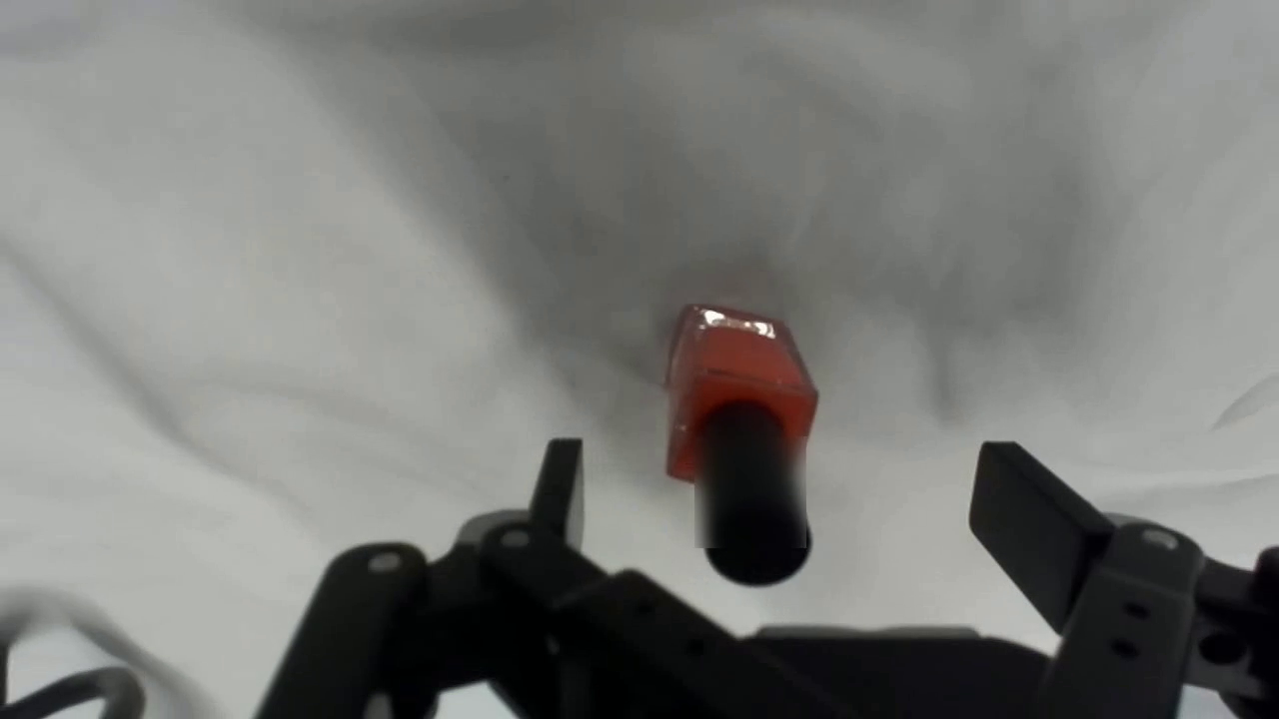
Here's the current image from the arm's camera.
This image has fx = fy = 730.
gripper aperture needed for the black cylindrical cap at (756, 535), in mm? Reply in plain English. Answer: Measured across, the black cylindrical cap at (756, 535) comes to 17 millimeters.
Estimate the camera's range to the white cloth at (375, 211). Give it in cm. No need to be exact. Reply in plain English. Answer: In this image, the depth of the white cloth at (375, 211) is roughly 18 centimeters.
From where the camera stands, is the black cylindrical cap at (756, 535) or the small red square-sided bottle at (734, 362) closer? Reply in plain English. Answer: Out of the black cylindrical cap at (756, 535) and the small red square-sided bottle at (734, 362), closest to the camera is the black cylindrical cap.
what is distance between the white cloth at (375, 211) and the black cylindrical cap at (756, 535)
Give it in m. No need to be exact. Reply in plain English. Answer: The vector from the white cloth at (375, 211) to the black cylindrical cap at (756, 535) has a length of 0.12 meters.
